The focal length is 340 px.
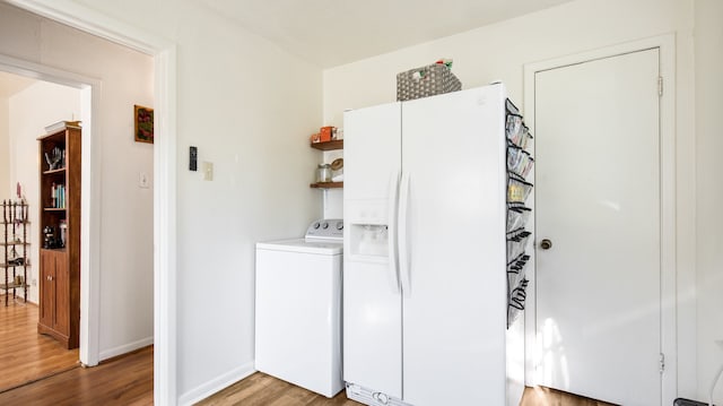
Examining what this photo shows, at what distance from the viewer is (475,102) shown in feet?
5.54

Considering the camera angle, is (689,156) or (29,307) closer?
(689,156)

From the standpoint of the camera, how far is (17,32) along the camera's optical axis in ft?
7.79

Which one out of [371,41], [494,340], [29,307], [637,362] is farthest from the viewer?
[29,307]

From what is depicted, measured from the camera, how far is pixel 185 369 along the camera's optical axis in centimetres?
207

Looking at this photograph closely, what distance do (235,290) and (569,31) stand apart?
2775mm

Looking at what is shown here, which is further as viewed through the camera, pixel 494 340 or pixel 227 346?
pixel 227 346

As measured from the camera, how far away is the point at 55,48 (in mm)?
2512

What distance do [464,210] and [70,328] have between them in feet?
10.8

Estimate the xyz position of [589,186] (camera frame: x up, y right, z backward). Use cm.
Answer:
(11, 142, -215)

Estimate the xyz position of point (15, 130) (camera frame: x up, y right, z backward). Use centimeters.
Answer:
(96, -461, -457)

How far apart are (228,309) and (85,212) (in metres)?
1.41

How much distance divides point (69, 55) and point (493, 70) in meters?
3.12

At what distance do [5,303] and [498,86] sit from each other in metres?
6.02

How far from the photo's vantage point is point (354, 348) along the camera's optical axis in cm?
207

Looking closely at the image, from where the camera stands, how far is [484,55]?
2.45 m

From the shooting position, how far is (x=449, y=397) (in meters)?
1.76

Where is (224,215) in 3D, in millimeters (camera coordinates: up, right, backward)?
(-83, -922, -2307)

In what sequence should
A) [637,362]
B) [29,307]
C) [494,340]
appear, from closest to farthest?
[494,340] → [637,362] → [29,307]

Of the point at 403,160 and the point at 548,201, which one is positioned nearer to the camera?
the point at 403,160

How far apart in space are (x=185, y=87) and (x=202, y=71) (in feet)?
0.57

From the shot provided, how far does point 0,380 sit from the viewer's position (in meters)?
2.33

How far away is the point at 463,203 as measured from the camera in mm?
1729
